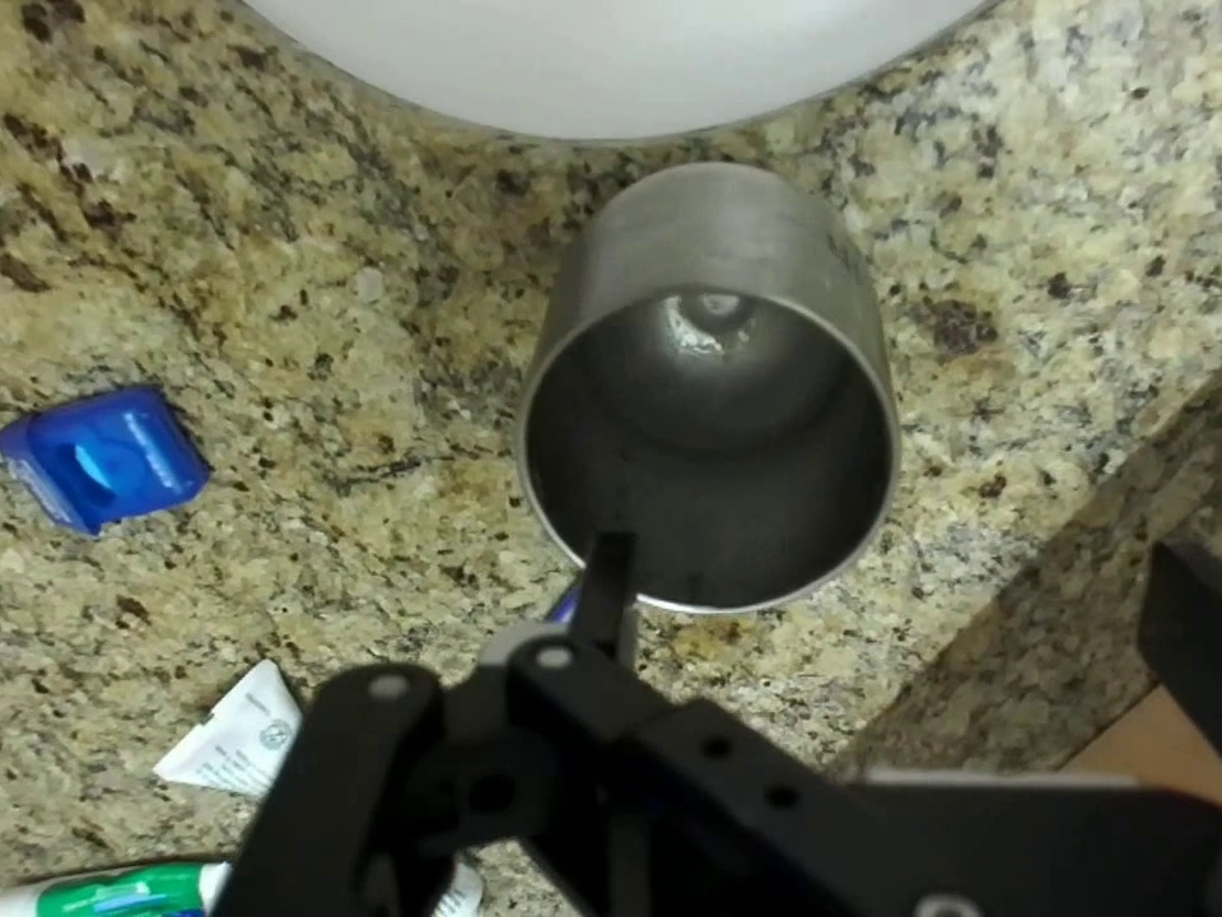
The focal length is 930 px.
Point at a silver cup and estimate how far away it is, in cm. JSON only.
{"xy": [709, 428], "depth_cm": 27.5}
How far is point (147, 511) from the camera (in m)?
0.31
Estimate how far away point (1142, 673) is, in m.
0.27
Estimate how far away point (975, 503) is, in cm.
32.6
